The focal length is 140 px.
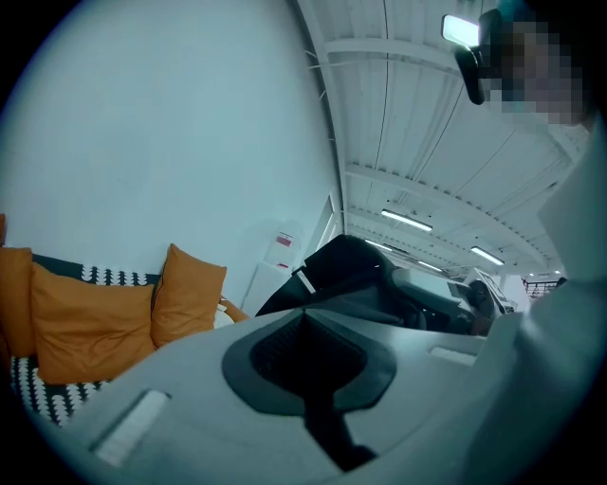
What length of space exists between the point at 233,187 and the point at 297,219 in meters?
1.155

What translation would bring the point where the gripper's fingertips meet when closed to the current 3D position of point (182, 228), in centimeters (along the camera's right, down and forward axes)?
(-70.6, -11.8, 57.7)

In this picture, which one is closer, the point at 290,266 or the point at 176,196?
the point at 176,196

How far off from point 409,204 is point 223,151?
145.68 inches

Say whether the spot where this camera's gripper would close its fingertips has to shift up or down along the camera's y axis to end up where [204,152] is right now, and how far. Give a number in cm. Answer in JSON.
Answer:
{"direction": "up", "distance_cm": 54.6}

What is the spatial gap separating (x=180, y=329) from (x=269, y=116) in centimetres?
155.9

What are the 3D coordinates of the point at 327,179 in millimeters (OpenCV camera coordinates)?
(465, -1148, 2579)

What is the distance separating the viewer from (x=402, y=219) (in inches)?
117.55

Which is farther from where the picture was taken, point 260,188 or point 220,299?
point 260,188

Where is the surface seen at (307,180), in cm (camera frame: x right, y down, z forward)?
(6.3, -81.7, 188.0)

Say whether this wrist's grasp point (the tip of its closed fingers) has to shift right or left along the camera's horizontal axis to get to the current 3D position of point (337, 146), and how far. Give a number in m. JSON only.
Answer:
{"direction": "right", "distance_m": 0.546}

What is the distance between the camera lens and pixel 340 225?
574.9 cm

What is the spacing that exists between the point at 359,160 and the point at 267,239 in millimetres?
2281

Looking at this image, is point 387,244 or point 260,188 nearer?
point 260,188

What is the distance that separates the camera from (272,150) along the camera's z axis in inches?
44.01

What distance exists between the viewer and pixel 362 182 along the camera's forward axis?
301.0 cm

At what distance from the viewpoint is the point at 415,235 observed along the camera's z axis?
3.758 meters

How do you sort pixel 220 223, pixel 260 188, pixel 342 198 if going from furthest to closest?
pixel 342 198, pixel 260 188, pixel 220 223

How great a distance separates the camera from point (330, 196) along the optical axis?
3173mm

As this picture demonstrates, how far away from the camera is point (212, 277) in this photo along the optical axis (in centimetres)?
82.6

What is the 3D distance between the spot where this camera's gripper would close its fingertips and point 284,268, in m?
1.391

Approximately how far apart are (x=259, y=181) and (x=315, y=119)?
1208mm

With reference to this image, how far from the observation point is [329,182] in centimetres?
272.2

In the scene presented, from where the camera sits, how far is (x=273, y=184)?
4.267 ft

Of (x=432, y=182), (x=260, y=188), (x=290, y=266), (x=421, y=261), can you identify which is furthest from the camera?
(x=421, y=261)

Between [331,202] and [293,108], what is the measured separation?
2.604 metres

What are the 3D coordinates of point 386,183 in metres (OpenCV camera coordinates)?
(1.554, -1.059, 2.355)
